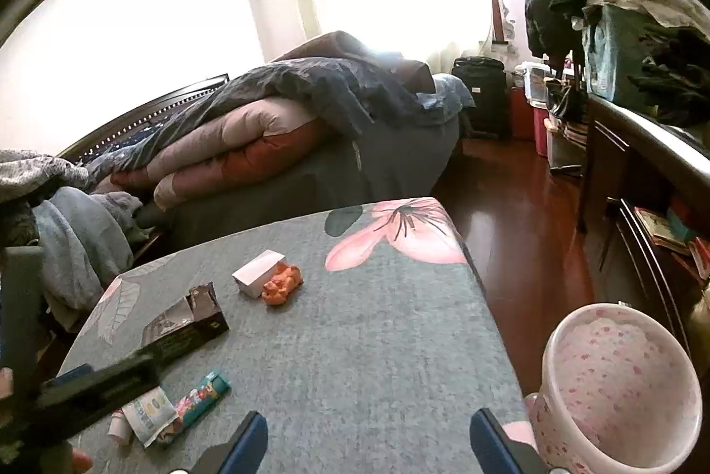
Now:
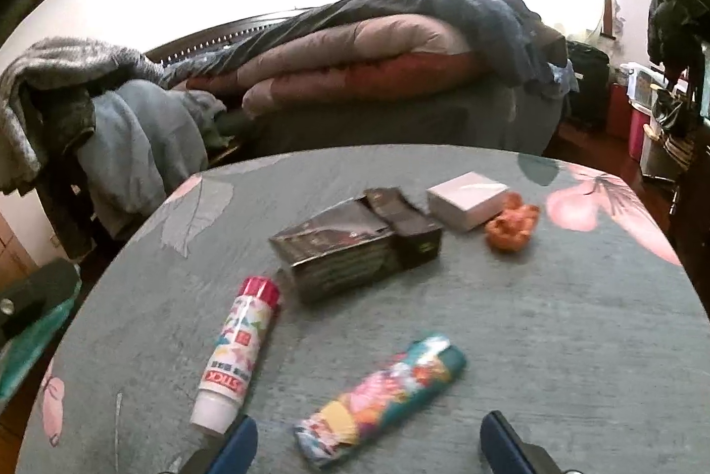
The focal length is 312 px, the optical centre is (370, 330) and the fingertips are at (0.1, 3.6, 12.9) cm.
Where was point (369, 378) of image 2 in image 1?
[180, 400]
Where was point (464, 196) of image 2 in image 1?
[251, 273]
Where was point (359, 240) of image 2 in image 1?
[176, 327]
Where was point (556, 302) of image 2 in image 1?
[300, 333]
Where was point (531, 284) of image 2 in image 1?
[286, 325]
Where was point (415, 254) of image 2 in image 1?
[210, 329]
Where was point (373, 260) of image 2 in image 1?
[185, 339]
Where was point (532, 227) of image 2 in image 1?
[293, 282]
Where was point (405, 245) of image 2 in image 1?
[200, 326]
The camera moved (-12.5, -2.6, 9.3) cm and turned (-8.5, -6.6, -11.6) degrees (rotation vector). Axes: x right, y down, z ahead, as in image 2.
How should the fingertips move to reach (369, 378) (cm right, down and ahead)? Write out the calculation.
Same point in image 1: (180, 400)
Lens distortion: too large to triangulate
Estimated depth ≈ 13.0 cm
Right of the camera = (x - centre x) · depth / focal length = (369 - 370) · 13.0 / 312 = 0.0 cm
Down from the camera = (y - centre y) · depth / focal length = (378 - 330) · 13.0 / 312 = 2.0 cm
From the fingertips = (right, down, depth) - fingertips = (0.0, 2.0, 13.0) - (0.1, 3.6, 12.9) = (-0.1, -1.6, 0.1) cm
Between the fingers? maybe
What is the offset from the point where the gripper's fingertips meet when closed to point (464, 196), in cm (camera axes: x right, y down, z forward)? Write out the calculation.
Same point in image 1: (251, 273)
Lens distortion: too large to triangulate
Estimated depth ≈ 18.5 cm
Right of the camera ≈ 6.2 cm
Down from the camera ≈ -8.9 cm
From the fingertips = (right, down, depth) - fingertips = (6.2, -8.9, 18.5) - (0.1, 3.6, 12.9) = (6.1, -12.5, 5.6) cm
Between the fingers? no
